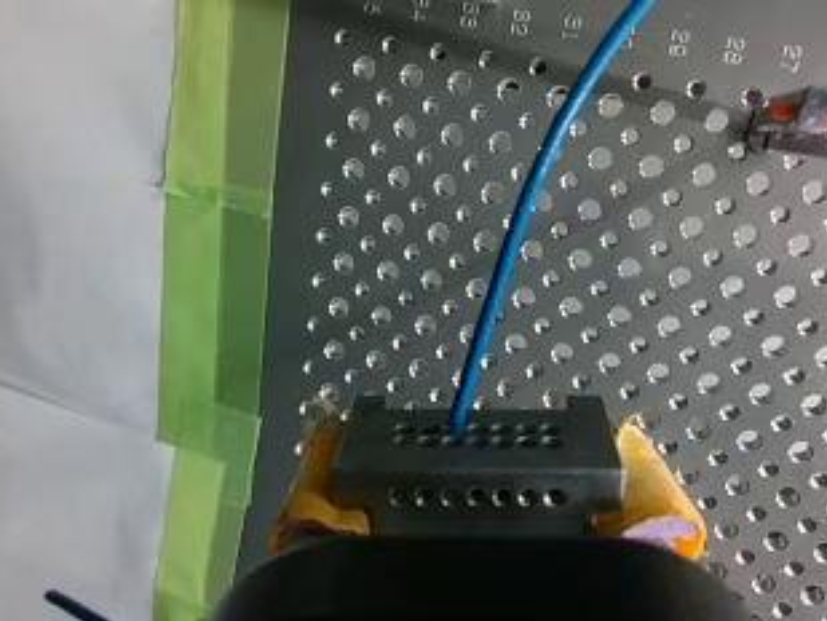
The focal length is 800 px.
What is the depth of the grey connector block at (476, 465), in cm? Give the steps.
True size ≈ 4.4 cm
Edge pixels: (333, 465), (619, 465)
Size in pixels = 619 − 333 = 286 px
Distance = focal length × true size ÷ size in pixels = 800 × 4.4 ÷ 286 = 12.3 cm
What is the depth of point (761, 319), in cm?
31.7
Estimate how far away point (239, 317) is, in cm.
36.7
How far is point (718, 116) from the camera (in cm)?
30.3
